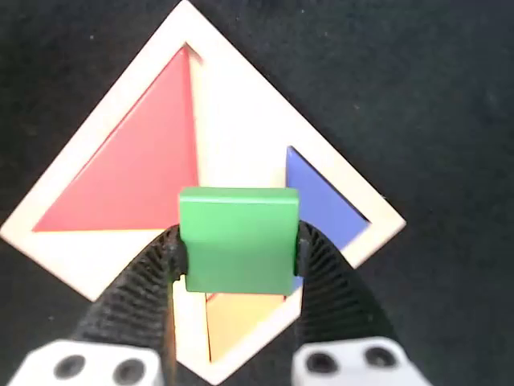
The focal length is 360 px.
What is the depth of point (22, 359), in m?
0.18
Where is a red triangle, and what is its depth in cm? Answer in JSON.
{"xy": [132, 172], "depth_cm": 15.3}
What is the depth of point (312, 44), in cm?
14.2
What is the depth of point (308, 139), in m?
0.15
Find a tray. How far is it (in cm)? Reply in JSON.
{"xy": [240, 128], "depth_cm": 15.0}
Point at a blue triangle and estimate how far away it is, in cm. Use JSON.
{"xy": [322, 197], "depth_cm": 16.0}
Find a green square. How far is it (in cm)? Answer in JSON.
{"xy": [238, 232], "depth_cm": 12.2}
